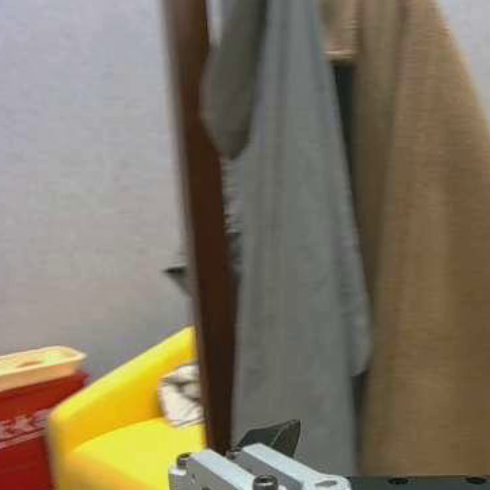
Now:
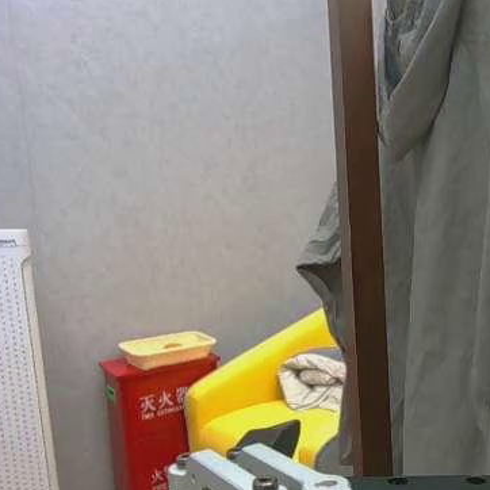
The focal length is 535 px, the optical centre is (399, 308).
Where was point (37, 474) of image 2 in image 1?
out of view
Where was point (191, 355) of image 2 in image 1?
[54, 373]
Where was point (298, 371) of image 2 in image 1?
[181, 385]
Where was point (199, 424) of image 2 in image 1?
[65, 450]
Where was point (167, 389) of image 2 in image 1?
[22, 413]
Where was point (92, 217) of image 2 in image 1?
out of view
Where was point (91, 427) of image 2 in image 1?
out of view
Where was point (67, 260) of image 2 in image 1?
out of view
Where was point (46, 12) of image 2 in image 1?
out of view
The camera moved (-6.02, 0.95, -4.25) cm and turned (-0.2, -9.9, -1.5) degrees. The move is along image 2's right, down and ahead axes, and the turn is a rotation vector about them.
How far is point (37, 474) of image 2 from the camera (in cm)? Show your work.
In image 1: out of view, so can't triangulate
Estimated depth: about 136.5 cm
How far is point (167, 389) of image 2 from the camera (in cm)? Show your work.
In image 1: (22, 413)
Lens distortion: too large to triangulate
Estimated depth: about 175.7 cm
